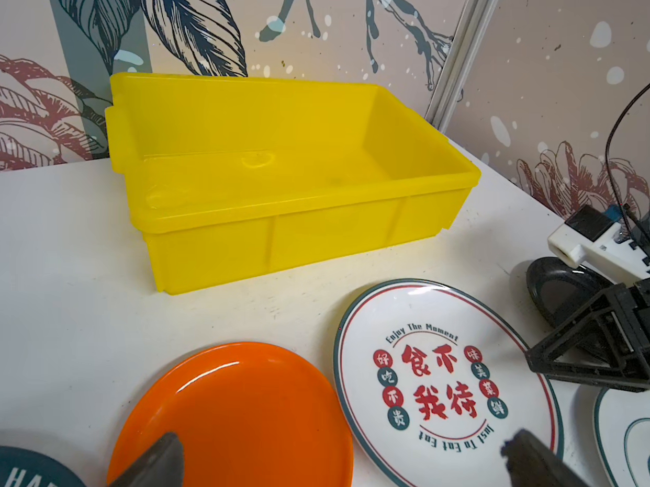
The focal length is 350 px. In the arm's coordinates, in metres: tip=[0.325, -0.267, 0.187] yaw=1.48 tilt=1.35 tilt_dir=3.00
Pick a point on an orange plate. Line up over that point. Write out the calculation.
Orange plate: pixel (235, 440)
Spot straight below the gripper: below the image
Offset right in the image: about -0.040 m
Offset up in the image: about 0.068 m
Image right, in the arm's axes = (cos(yaw), sin(yaw)) = (cos(1.48), sin(1.48)) = (0.091, 0.996)
Image up, in the arm's axes = (-sin(yaw), cos(yaw)) = (-0.996, 0.091)
Move = offset right * image right + offset up * image up = -0.040 * (0.091, 0.996) + 0.068 * (-0.996, 0.091) = (-0.071, -0.034) m
Goal = tip + move = (0.325, -0.267) + (-0.071, -0.034) = (0.254, -0.301) m
Length of the move = sqrt((-0.071)^2 + (-0.034)^2) = 0.079 m
Lined up before moving (within 0.02 m)? 0.079 >= 0.02, so no
